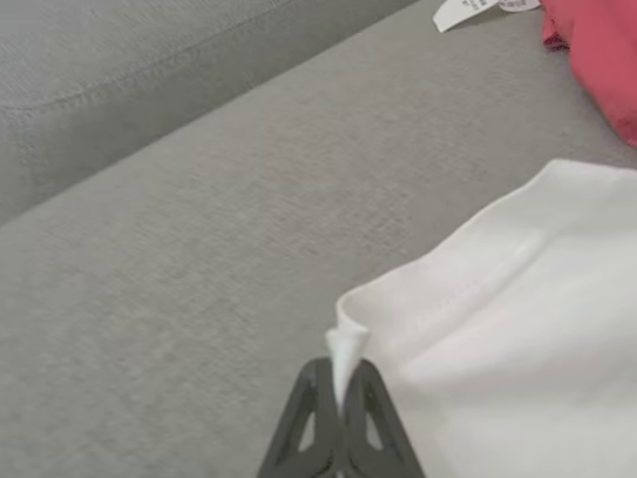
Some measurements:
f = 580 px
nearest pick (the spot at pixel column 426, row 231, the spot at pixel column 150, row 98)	the spot at pixel column 426, row 231
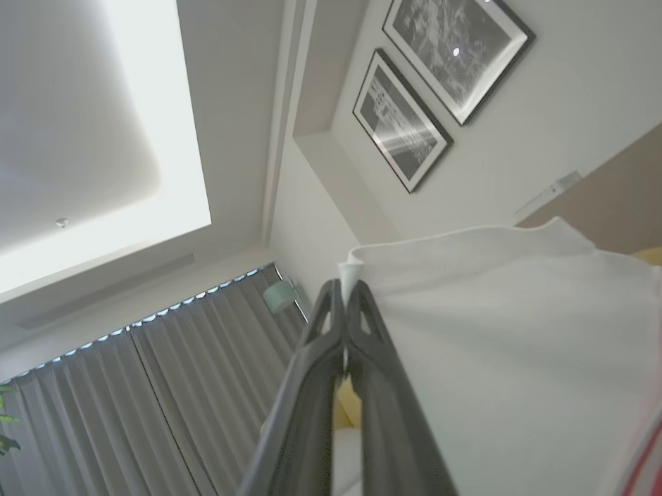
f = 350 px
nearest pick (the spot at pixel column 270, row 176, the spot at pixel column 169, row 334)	the spot at pixel column 270, row 176
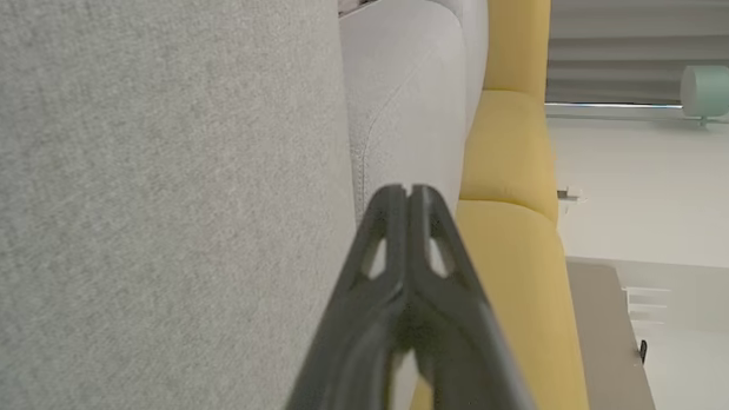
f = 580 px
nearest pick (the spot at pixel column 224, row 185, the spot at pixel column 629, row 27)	the spot at pixel column 224, row 185
